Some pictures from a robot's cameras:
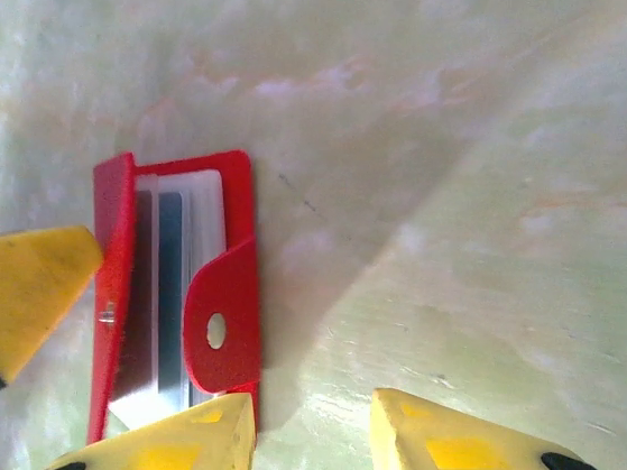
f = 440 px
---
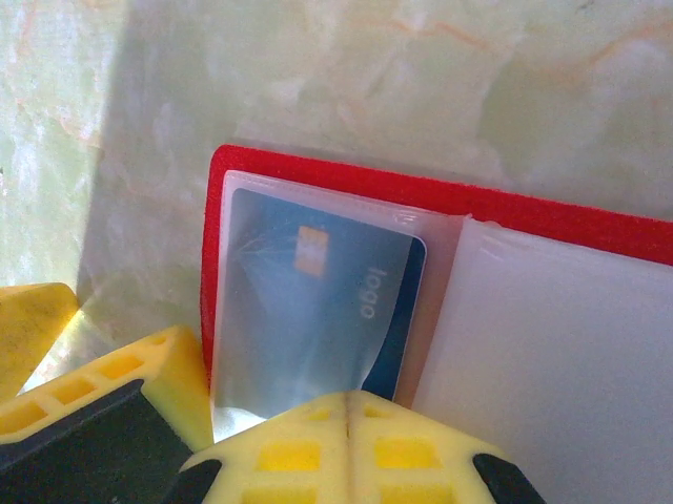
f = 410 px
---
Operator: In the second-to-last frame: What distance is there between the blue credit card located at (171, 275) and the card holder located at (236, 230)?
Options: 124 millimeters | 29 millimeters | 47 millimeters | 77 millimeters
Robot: 29 millimeters
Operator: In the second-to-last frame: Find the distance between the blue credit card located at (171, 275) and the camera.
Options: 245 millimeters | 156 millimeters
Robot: 156 millimeters
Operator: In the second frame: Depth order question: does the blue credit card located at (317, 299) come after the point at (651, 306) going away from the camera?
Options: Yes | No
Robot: Yes
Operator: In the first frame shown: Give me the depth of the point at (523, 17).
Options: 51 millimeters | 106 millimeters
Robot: 106 millimeters
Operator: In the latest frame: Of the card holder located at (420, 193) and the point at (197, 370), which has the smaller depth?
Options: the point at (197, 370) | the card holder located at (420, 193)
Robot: the card holder located at (420, 193)
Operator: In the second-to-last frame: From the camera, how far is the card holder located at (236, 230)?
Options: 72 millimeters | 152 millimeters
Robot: 152 millimeters
